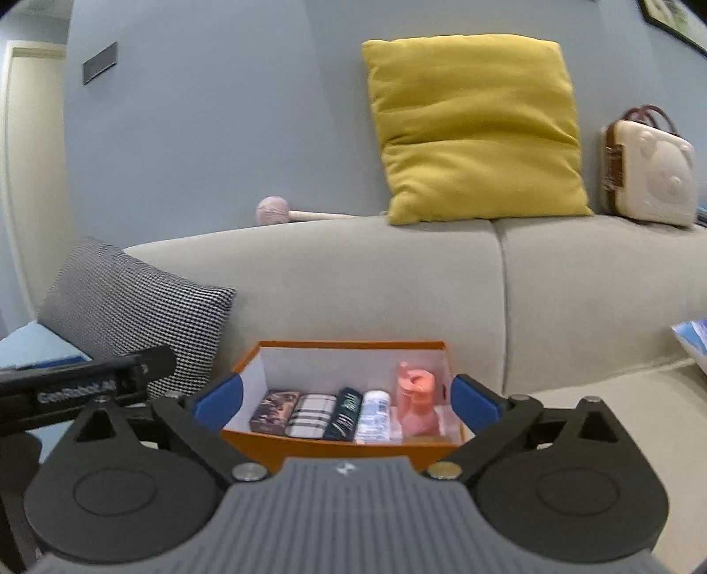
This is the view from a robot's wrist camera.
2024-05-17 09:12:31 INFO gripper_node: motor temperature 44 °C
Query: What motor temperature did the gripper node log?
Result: 44 °C
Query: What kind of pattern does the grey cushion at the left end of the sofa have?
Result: It has a small, dense black-and-white check-like pattern.
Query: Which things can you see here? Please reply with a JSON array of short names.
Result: ["cream sofa", "yellow cushion", "black-and-white patterned cushion", "cream case with brown handles", "pink-headed stick", "orange-edged box", "pink bottle", "white bottle", "rolled or folded fabric items", "robot gripper"]
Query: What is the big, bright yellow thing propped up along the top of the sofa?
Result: A cushion
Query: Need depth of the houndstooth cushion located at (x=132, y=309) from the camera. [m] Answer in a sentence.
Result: In camera coordinates, the houndstooth cushion located at (x=132, y=309) has a depth of 0.497 m.
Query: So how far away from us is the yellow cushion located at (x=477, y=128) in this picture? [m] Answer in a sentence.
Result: Relative to the camera, the yellow cushion located at (x=477, y=128) sits at a depth of 0.508 m.
